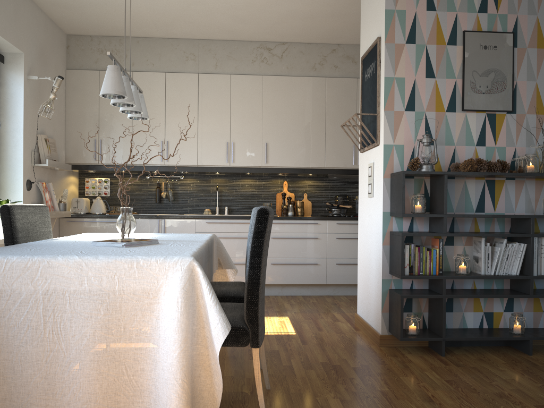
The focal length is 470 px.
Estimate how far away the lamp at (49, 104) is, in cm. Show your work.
Edge pixels: (49, 77), (49, 119)
Physical size ≈ 37.8 cm
Apparent size = 119 - 77 = 42 px
Distance from the camera = focal length * physical size / apparent size = 470 * 37.8 / 42 = 423.0 cm
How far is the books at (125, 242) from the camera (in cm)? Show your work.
Edge pixels: (92, 242), (158, 242)
Physical size ≈ 33.1 cm
Apparent size = 158 - 92 = 66 px
Distance from the camera = focal length * physical size / apparent size = 470 * 33.1 / 66 = 235.7 cm
